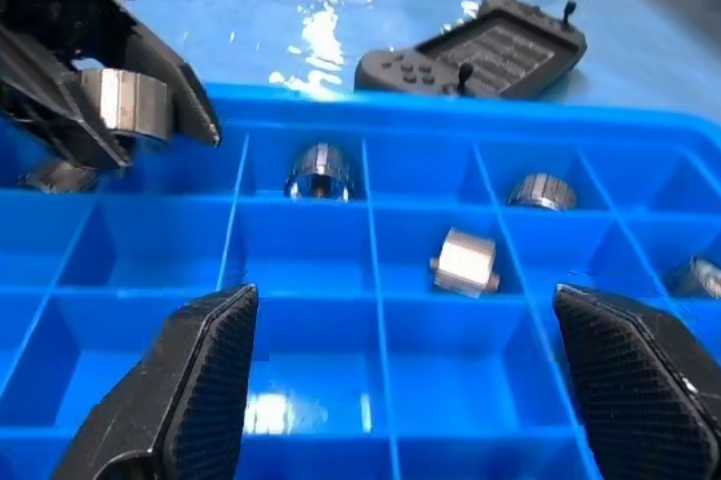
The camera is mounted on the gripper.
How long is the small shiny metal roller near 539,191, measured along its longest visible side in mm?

around 24 mm

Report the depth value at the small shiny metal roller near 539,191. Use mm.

around 213 mm

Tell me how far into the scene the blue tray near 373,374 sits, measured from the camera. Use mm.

around 173 mm

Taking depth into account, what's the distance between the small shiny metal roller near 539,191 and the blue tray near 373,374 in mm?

around 104 mm

